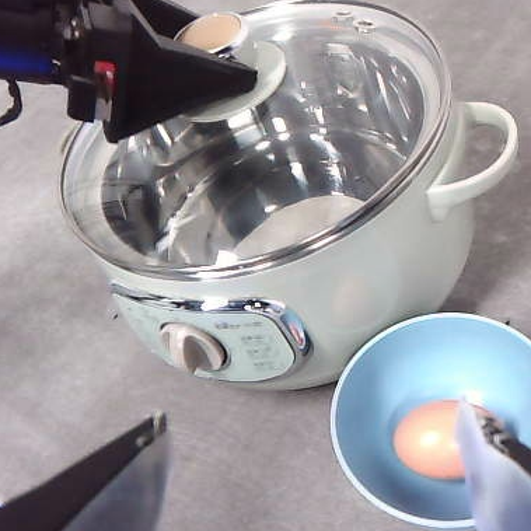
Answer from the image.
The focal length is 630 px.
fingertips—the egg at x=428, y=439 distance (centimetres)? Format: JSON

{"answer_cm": 21.7}

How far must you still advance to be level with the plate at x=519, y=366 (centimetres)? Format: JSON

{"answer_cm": 19.8}

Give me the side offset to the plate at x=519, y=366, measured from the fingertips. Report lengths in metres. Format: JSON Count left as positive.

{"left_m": -0.111}

